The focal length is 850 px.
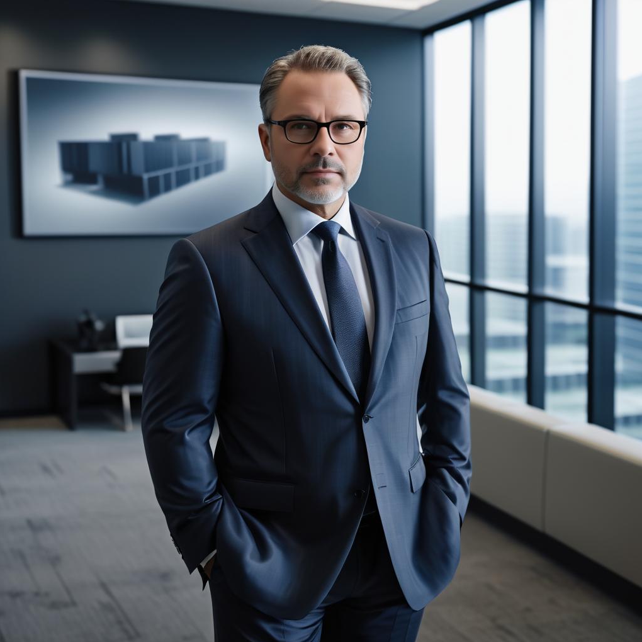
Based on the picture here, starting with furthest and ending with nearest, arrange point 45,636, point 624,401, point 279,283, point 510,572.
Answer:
point 624,401, point 510,572, point 45,636, point 279,283

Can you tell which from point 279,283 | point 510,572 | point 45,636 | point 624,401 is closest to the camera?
point 279,283

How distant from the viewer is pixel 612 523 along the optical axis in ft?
10.4

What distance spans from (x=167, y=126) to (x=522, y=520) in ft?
14.5

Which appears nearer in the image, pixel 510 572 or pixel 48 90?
pixel 510 572

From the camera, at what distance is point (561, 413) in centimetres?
578

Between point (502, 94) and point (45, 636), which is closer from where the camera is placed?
point (45, 636)

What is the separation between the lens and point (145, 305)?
6957 millimetres

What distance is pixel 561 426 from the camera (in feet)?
11.7

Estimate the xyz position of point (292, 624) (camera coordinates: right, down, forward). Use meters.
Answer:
(-0.05, 0.56, 1.57)

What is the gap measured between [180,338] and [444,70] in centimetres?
632

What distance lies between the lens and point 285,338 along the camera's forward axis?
1518mm

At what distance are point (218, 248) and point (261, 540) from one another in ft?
1.79

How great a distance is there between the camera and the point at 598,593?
10.9 feet

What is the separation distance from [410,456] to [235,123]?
5744mm

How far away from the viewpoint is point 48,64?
646 centimetres

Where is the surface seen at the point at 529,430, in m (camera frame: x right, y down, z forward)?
(0.90, 0.48, 3.68)

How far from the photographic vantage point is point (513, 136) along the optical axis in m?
6.22

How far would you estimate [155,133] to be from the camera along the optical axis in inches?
266

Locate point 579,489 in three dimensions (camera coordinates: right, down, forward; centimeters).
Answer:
(102, 67, 337)

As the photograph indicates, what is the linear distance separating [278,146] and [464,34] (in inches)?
231

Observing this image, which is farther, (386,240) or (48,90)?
(48,90)

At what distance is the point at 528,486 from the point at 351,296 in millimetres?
2390
